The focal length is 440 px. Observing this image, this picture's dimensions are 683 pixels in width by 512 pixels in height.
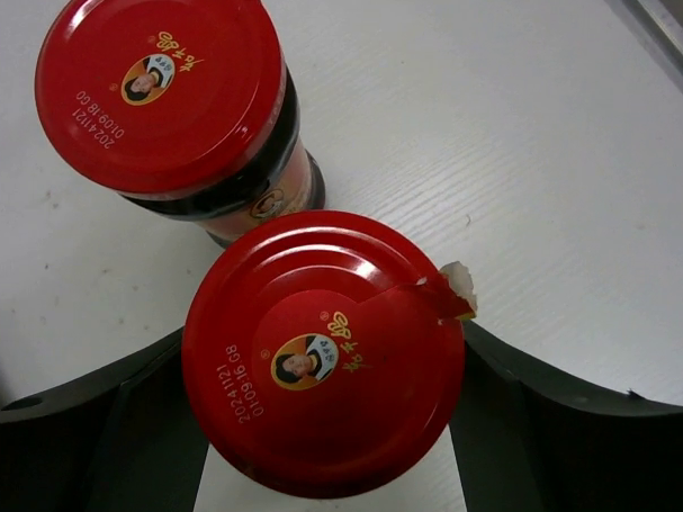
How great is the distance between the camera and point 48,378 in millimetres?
238

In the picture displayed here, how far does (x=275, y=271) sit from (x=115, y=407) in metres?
0.042

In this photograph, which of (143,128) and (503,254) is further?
(503,254)

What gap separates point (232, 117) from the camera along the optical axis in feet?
0.363

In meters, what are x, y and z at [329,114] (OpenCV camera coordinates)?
(-0.007, -0.081, 0.253)

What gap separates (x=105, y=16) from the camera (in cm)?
11.7

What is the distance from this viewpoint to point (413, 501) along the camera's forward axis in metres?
0.219

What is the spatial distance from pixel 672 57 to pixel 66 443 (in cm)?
32.9

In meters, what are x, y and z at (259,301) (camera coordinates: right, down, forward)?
(-0.019, 0.010, 0.101)

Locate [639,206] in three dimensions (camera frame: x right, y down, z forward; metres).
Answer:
(0.162, -0.027, 0.236)

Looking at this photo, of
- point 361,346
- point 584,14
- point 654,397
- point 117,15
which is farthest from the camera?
point 584,14

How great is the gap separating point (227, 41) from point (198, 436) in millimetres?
104

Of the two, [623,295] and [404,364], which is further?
[623,295]

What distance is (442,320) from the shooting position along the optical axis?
9.8 centimetres

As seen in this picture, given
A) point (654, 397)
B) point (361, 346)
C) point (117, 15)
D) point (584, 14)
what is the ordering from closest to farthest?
point (361, 346) < point (117, 15) < point (654, 397) < point (584, 14)

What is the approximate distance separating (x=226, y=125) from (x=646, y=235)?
23.0cm

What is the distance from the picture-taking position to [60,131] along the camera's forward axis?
4.44 inches

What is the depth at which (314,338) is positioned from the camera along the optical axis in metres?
0.096

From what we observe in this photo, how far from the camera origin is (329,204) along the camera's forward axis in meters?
0.245

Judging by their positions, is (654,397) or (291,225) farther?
(654,397)

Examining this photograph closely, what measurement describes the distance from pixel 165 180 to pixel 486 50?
8.56 inches

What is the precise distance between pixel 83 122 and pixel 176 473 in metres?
0.090

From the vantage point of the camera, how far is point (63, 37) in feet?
0.383
